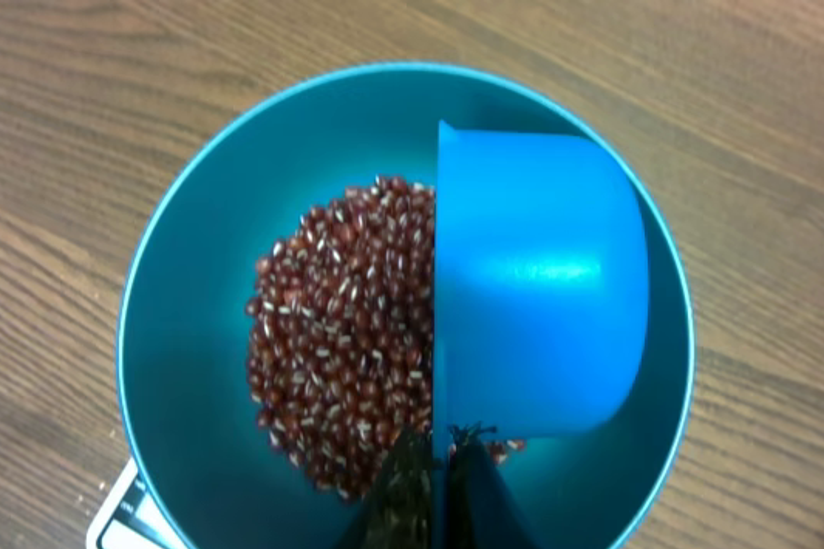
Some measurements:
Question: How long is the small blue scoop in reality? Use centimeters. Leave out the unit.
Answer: 6.8

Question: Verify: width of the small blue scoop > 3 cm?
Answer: yes

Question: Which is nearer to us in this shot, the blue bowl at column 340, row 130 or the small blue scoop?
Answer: small blue scoop

